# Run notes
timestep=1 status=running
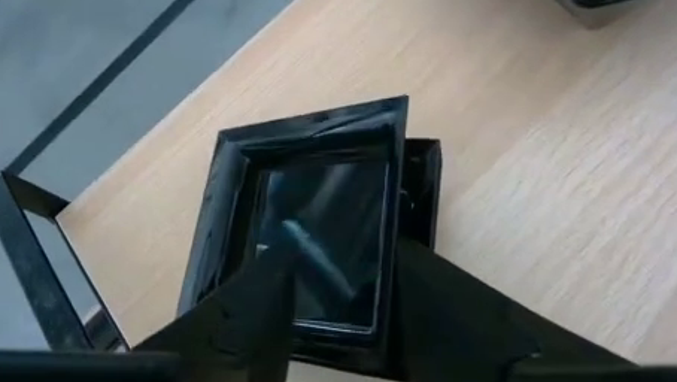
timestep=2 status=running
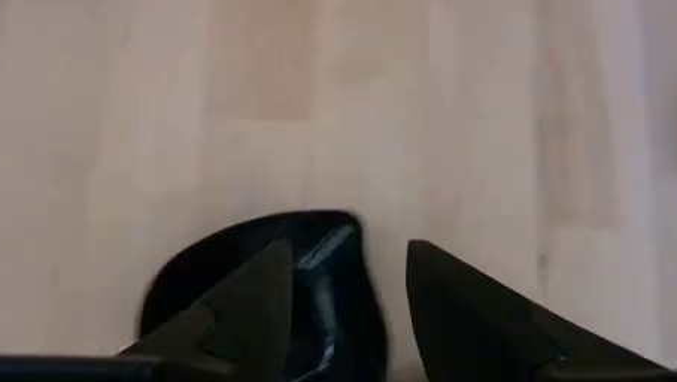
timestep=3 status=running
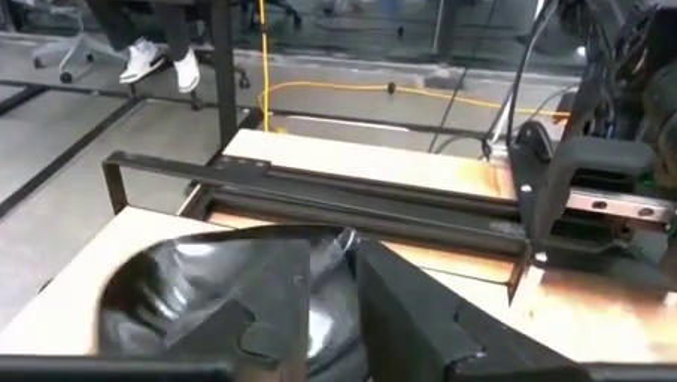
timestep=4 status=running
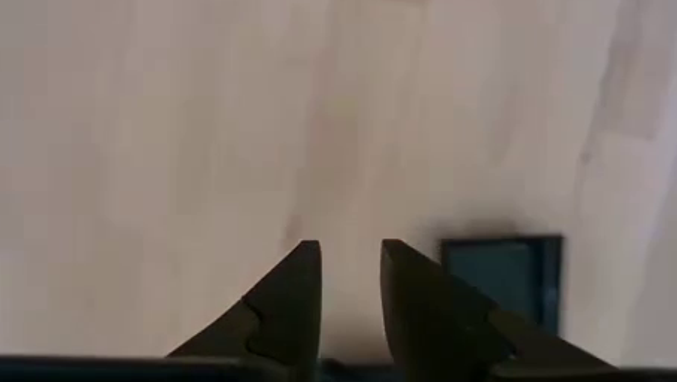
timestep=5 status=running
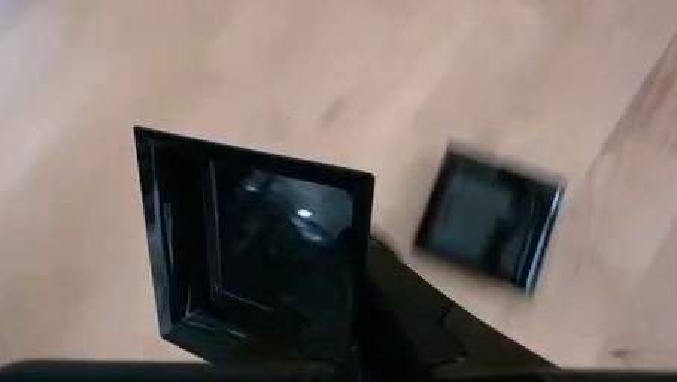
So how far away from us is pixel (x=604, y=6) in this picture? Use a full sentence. From the viewpoint of this photo, pixel (x=604, y=6) is 12.4 inches away.
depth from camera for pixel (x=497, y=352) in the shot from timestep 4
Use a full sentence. From the lens, pixel (x=497, y=352) in the shot from timestep 4 is about 2.5 inches away.
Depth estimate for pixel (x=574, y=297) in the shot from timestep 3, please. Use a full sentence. In camera coordinates, pixel (x=574, y=297) in the shot from timestep 3 has a depth of 16.8 inches.
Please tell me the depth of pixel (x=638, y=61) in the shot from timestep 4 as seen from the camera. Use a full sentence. In camera coordinates, pixel (x=638, y=61) in the shot from timestep 4 has a depth of 11.1 inches.
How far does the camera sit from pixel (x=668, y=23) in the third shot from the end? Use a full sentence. The camera sees pixel (x=668, y=23) in the third shot from the end at a depth of 12.7 inches.
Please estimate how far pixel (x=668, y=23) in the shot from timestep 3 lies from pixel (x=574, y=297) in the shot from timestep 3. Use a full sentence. Measured point to point, pixel (x=668, y=23) in the shot from timestep 3 and pixel (x=574, y=297) in the shot from timestep 3 are 8.7 inches apart.
